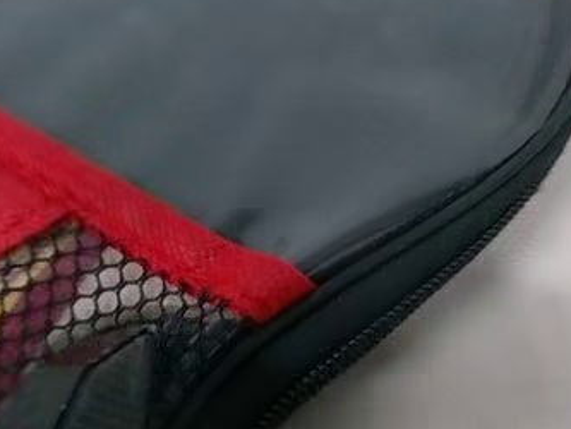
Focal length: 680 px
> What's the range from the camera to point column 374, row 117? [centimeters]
Maybe 13.4 cm.
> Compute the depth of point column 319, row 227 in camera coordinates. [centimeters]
11.7 cm, roughly.
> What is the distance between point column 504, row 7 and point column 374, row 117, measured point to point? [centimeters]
About 4.3 cm.
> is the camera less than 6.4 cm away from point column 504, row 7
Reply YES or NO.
NO.
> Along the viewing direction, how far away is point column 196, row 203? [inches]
It's 4.9 in away.
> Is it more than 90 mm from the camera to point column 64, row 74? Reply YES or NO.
YES.
